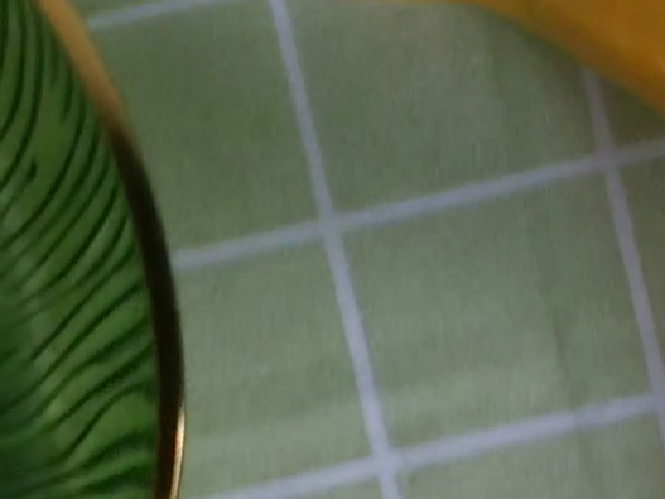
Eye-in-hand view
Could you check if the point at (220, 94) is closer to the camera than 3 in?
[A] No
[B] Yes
[A] No
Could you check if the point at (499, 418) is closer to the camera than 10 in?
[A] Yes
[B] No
[A] Yes
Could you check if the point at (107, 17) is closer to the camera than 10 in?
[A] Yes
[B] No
[A] Yes
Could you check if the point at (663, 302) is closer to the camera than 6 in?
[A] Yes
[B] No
[B] No
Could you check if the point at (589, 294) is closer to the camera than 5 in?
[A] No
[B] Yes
[A] No
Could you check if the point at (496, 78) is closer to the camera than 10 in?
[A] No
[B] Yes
[B] Yes
